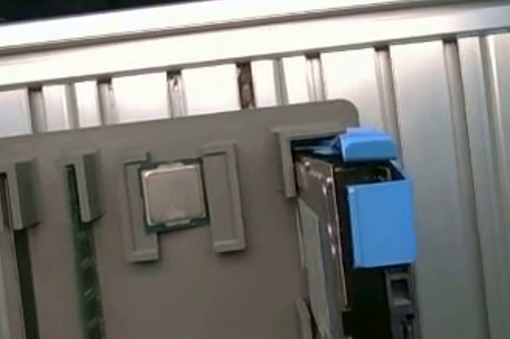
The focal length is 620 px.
Question: Which of the green memory stick and the disk is the camera farther from?
Answer: The green memory stick is further away.

Question: Let me know the depth of the processor chip.
Answer: Maybe 13 inches.

Question: Any idea how far the grey holder tray at x=252, y=296 is from the processor chip at x=174, y=195?
Answer: About 3 inches apart.

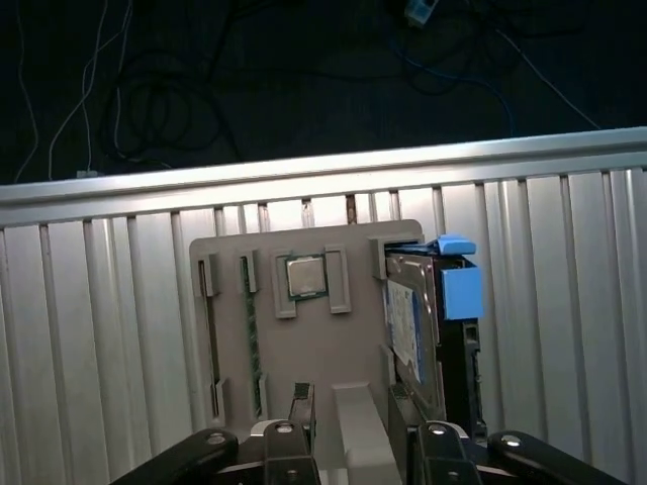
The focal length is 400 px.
Question: Let me know the depth of the ribbed metal table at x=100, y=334.
Answer: Maybe 14 inches.

Question: Any idea how far the ribbed metal table is from the square processor chip at x=303, y=276?
Answer: About 8 inches apart.

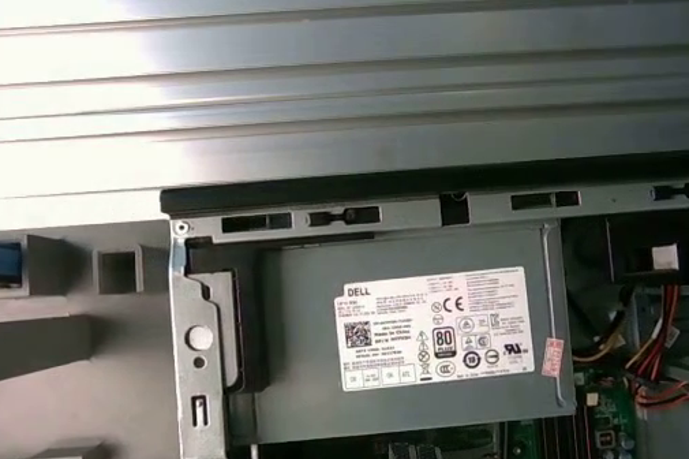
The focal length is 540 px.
Question: Let me know the depth of the pale grey moulded fixture.
Answer: Maybe 13 inches.

Question: Any idea how far the power supply at x=403, y=338 is from the pale grey moulded fixture at x=62, y=338?
Answer: About 9 inches apart.

